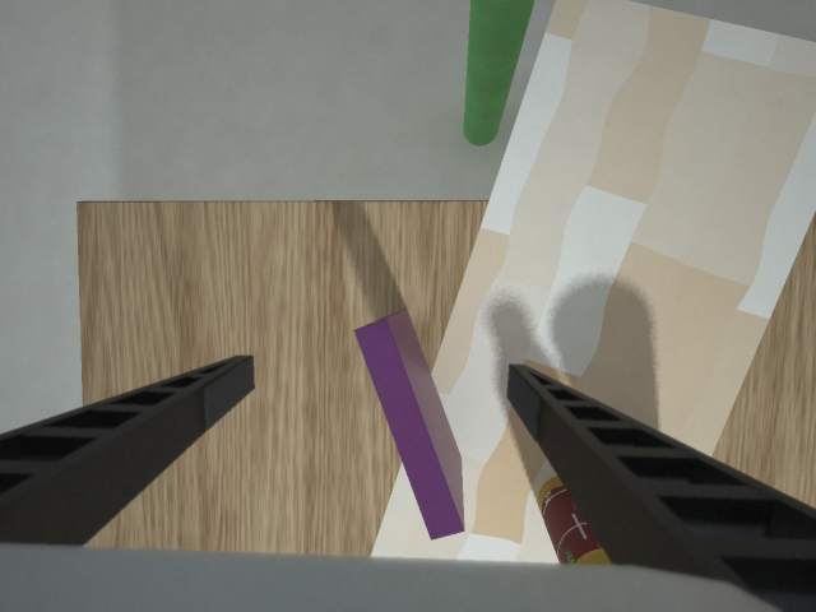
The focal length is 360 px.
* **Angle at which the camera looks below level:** 82°
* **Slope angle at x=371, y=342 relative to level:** 0°
